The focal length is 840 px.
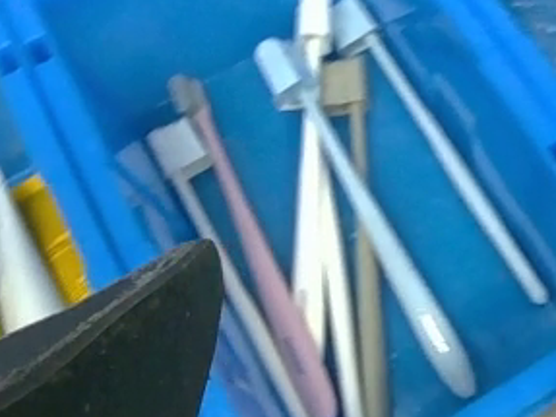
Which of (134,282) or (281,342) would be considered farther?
(281,342)

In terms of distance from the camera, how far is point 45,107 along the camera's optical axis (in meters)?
0.32

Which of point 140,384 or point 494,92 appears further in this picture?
point 494,92

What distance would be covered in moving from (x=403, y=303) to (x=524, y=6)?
145 millimetres

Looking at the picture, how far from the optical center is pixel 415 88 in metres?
0.40

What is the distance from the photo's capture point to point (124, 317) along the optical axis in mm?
114

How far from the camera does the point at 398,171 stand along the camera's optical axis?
0.40 meters

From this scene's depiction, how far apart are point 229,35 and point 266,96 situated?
1.35 inches

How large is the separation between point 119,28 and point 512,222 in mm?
190

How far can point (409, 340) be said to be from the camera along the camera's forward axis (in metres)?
0.38

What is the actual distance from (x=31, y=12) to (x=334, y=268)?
0.16m

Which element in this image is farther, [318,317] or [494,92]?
[318,317]

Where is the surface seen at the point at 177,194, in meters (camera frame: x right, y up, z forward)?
(-0.044, 0.007, 0.412)

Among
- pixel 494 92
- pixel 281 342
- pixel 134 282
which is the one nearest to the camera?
pixel 134 282

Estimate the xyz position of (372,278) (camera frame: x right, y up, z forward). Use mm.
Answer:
(43, -31, 377)

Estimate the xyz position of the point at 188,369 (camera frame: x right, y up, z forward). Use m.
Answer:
(-0.013, -0.025, 0.138)

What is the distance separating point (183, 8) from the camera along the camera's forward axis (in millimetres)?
385

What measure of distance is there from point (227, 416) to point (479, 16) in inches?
6.48

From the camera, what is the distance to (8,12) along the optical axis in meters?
0.34

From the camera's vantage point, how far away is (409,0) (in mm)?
349

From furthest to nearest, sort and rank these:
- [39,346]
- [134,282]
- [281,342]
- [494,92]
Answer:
[281,342], [494,92], [134,282], [39,346]

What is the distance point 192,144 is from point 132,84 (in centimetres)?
3.9

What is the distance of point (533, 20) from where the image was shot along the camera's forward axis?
35.8 centimetres
